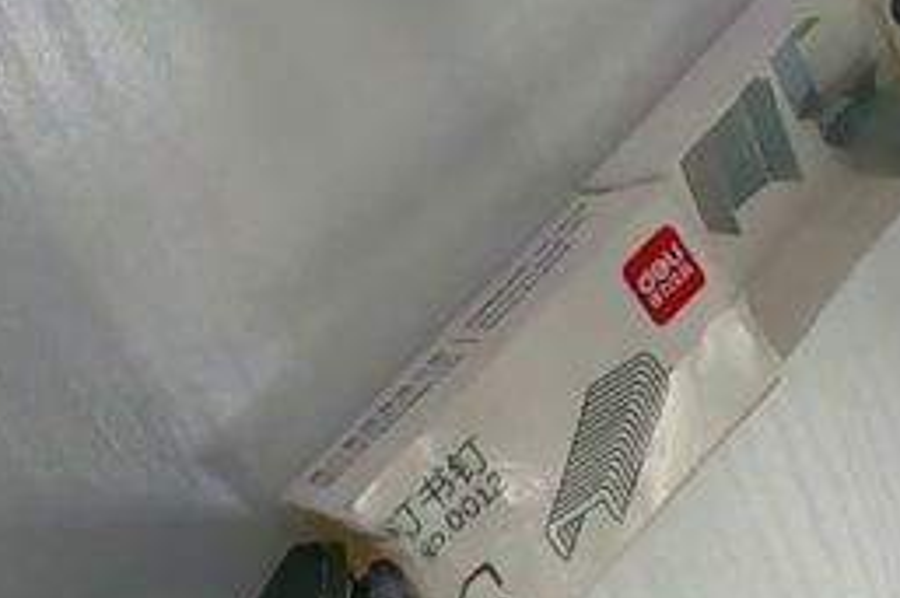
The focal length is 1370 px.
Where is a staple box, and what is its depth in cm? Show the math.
Position in the image: (579, 417)
Edges: (581, 186), (779, 374)
Size in pixels = √((779 - 581)² + (374 - 186)²) = 273 px
True size ≈ 3.1 cm
Distance = focal length · true size / size in pixels = 1370 · 3.1 / 273 = 15.6 cm
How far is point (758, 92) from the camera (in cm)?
15.9
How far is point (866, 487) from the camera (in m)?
0.196
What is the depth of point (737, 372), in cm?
15.5
